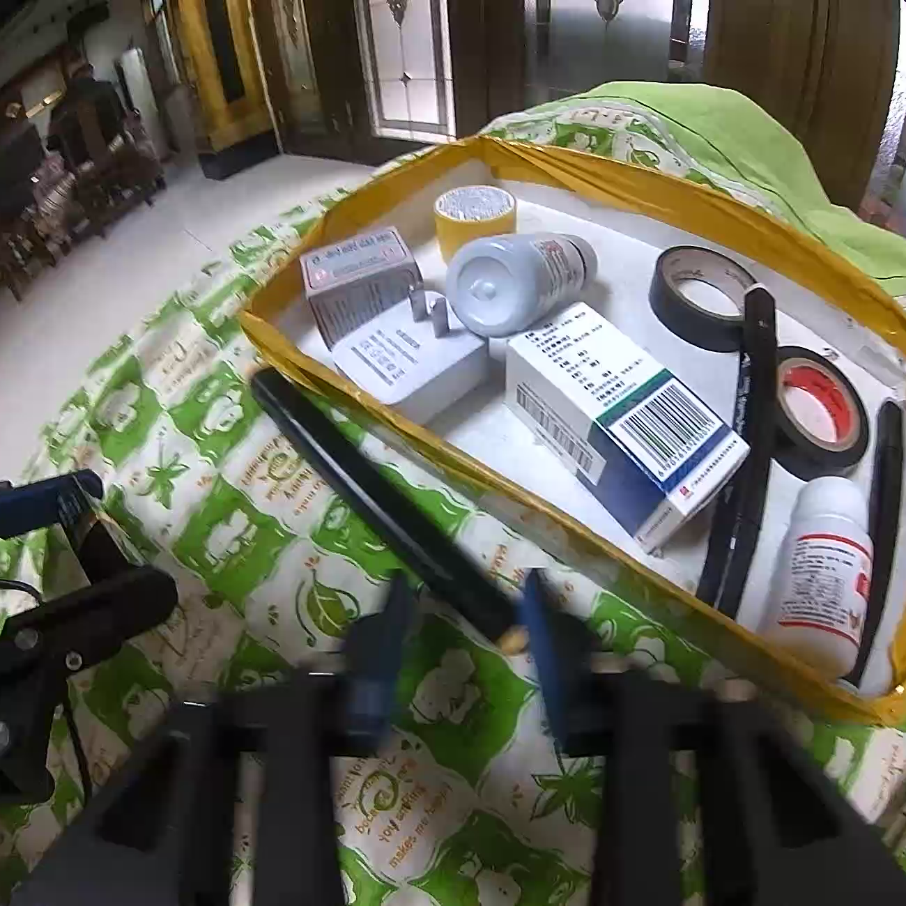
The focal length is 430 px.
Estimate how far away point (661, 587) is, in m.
0.088
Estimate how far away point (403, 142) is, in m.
1.318
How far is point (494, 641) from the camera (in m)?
0.117
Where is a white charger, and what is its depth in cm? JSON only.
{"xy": [413, 366], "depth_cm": 13.9}
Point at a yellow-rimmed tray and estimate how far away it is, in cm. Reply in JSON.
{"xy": [608, 551], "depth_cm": 9.3}
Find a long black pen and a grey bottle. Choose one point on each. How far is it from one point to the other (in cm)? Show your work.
Long black pen: at (385, 499), depth ≈ 13.4 cm
Grey bottle: at (518, 279), depth ≈ 12.1 cm
Difference in the image plane ≈ 7.9 cm
Depth difference = 13.4 − 12.1 = 1.3 cm
Distance = √(difference in the image plane² + depth difference²) = √(7.9² + 1.3²) = 8.0 cm
